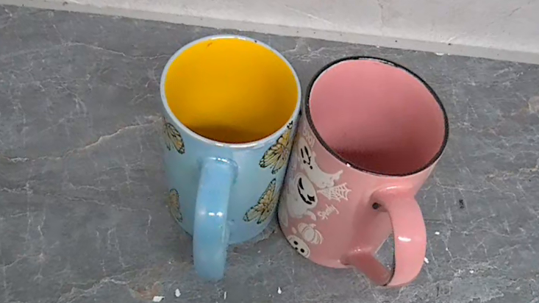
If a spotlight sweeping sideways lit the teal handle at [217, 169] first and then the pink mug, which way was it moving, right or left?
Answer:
right
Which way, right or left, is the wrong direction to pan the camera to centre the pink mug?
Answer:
left
